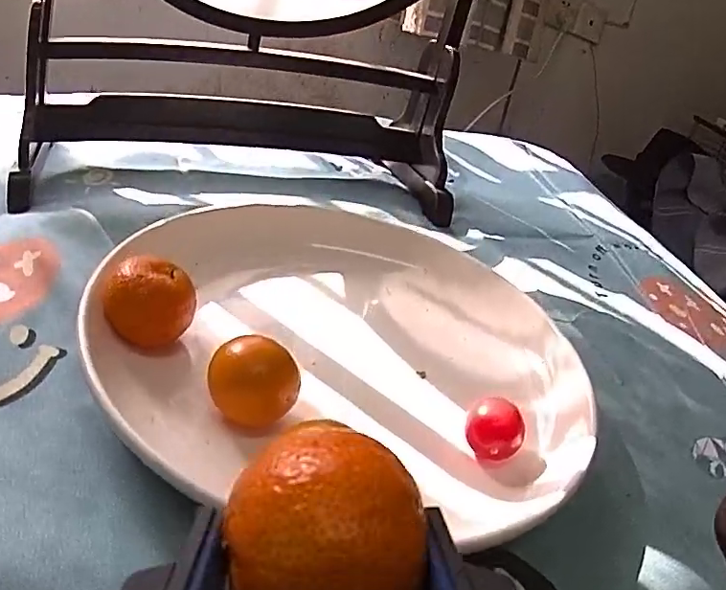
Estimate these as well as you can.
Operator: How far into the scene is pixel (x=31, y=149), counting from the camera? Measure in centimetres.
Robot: 38.1 centimetres
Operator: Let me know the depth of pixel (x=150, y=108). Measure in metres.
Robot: 0.438 metres
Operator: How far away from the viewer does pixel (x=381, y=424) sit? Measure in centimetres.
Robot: 26.8 centimetres
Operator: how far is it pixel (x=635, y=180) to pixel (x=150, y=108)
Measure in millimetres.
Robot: 1111 millimetres
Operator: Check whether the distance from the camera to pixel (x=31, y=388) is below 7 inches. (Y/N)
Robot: N
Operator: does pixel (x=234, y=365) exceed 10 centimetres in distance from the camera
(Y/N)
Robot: Y
